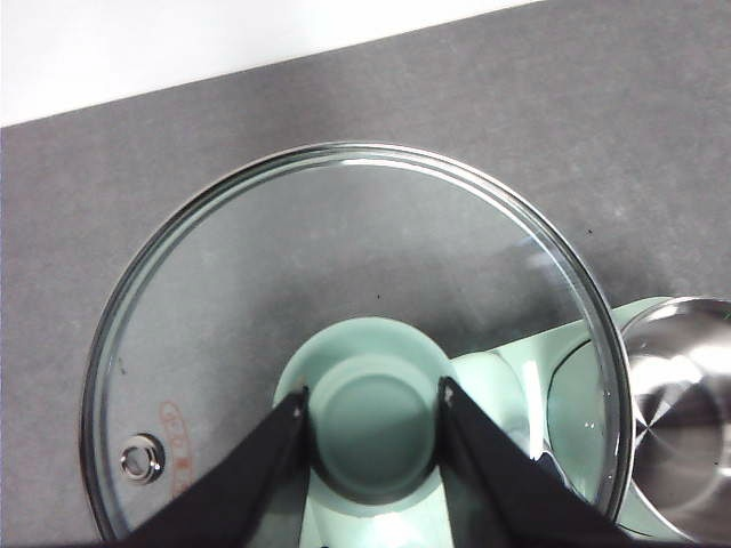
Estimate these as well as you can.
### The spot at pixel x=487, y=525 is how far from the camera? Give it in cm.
From where the picture was taken, the spot at pixel x=487, y=525 is about 8.2 cm away.

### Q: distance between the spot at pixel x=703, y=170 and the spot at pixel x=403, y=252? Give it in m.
The spot at pixel x=403, y=252 lies at a distance from the spot at pixel x=703, y=170 of about 0.338 m.

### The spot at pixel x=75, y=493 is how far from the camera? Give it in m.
From where the picture was taken, the spot at pixel x=75, y=493 is about 0.415 m away.

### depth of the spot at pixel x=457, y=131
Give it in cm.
Along the camera's viewing axis, the spot at pixel x=457, y=131 is 55.8 cm out.

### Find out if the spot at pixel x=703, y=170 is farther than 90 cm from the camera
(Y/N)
N

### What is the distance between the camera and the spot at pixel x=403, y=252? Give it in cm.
The spot at pixel x=403, y=252 appears at a camera distance of 48.5 cm.

